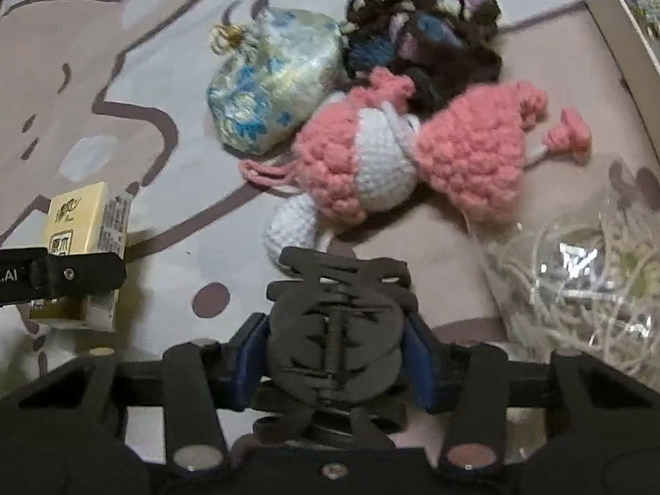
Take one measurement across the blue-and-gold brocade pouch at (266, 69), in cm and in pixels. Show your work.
Real span ≈ 8.6 cm
Endpoints: (211, 113), (332, 18)
Apparent span = sqrt((332 - 211)^2 + (113 - 18)^2) = 154 px
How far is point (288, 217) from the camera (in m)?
0.208
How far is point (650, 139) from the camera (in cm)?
19.8
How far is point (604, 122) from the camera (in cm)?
21.1
